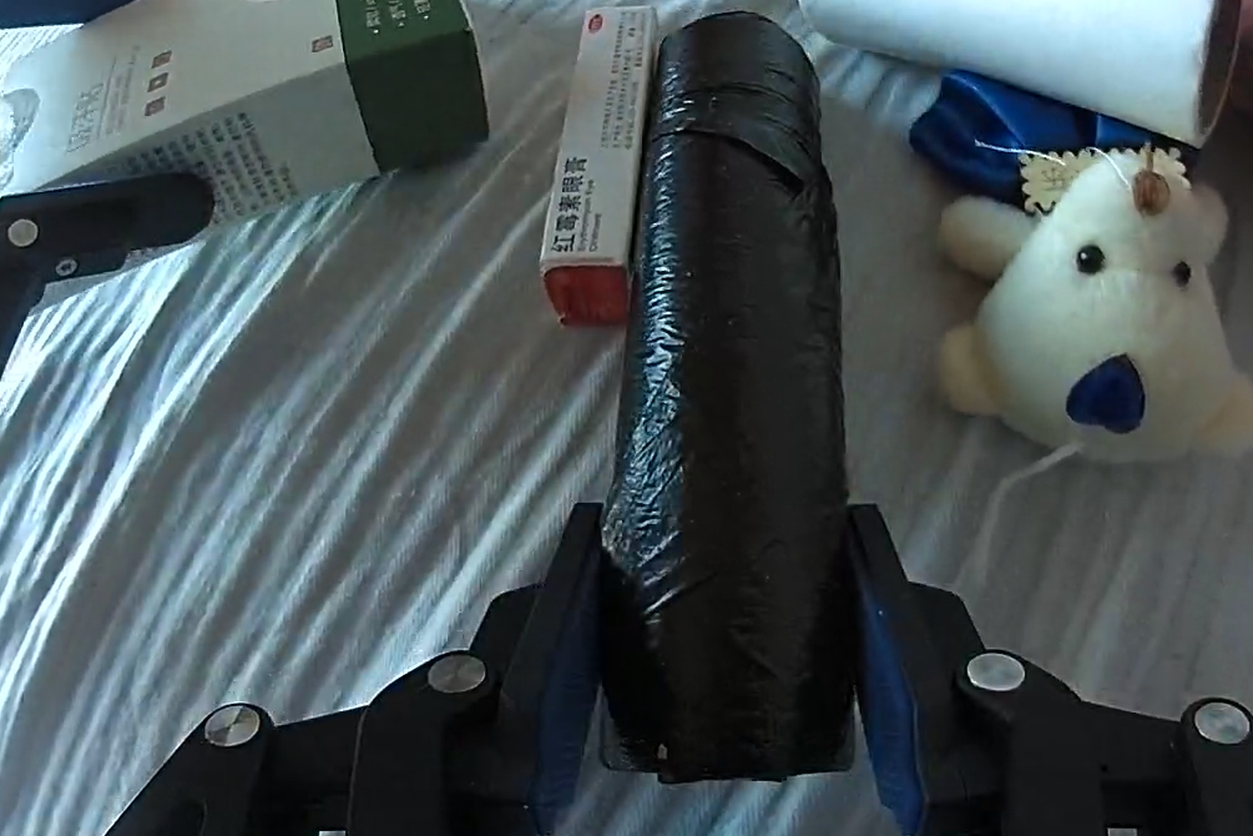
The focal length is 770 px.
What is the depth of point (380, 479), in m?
0.146
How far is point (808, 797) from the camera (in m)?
0.118
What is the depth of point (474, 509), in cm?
14.3
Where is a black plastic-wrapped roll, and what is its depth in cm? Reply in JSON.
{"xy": [724, 518], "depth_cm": 10.0}
